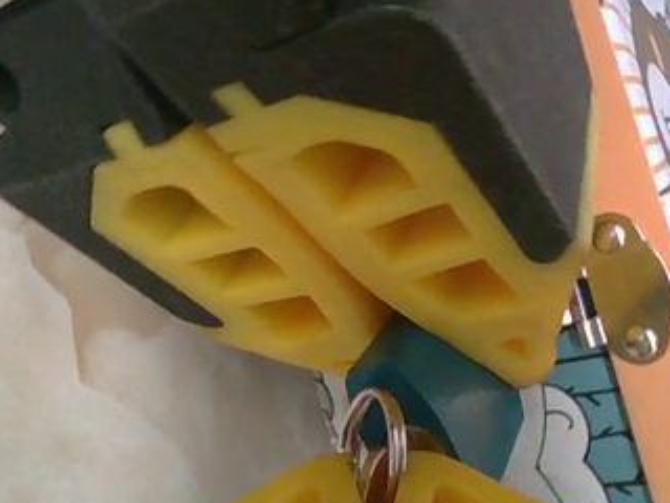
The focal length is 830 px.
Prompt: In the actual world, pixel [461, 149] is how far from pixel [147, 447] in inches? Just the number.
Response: 5.2

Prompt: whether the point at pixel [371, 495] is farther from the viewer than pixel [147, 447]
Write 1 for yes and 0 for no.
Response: 0

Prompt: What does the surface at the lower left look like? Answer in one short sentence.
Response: It is a pale, beige and grey surface with a mottled pattern.

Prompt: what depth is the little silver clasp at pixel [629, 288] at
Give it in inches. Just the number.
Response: 4.7

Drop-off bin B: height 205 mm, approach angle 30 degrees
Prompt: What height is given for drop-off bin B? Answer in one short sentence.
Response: The height given for drop-off bin B is 205 mm.

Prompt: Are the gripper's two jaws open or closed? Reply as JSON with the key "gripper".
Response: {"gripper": "closed"}

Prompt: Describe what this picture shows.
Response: A black and yellow gripper is seen up close beside a teal object and a metal ring, with a metal latch on an orange edge to the right.

